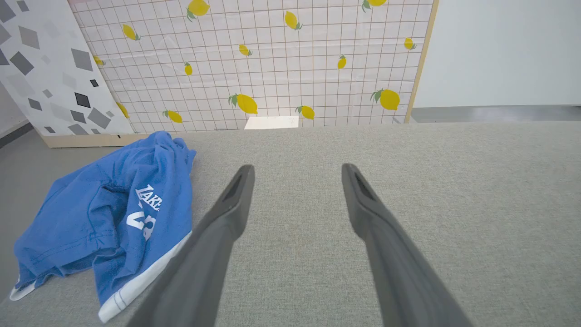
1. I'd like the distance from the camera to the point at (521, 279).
18.3 cm
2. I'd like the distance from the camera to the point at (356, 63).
81.3 cm
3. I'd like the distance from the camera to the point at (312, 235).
23.9 cm
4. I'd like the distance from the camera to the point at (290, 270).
21.1 cm
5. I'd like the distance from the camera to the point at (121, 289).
19.1 cm
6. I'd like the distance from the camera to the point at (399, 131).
41.0 cm
